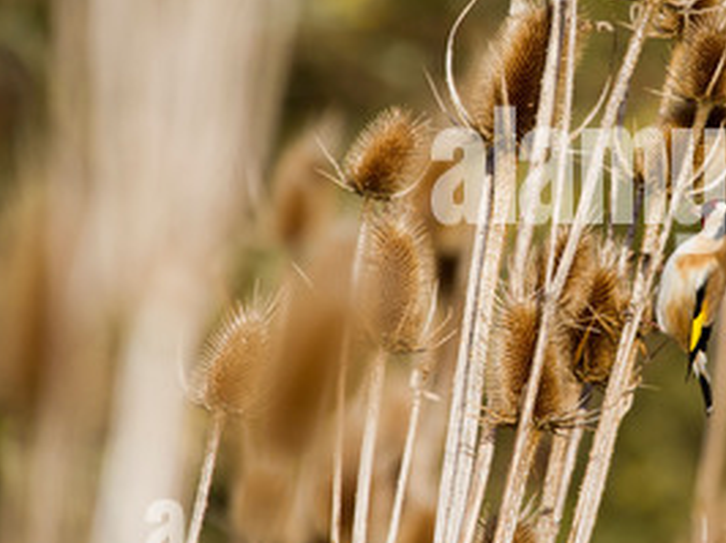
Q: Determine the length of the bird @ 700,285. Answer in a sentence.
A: At its longest, the bird @ 700,285 measures roughly 4.6 inches.
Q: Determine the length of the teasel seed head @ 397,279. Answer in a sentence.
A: The maximum extent of the teasel seed head @ 397,279 is roughly 2.9 inches.
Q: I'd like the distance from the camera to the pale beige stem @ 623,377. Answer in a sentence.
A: Looking through the camera, the pale beige stem @ 623,377 is about 40.5 inches away.
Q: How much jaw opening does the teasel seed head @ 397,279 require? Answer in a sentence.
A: A grasp on the teasel seed head @ 397,279 requires a jaw opening of about 1.5 inches.
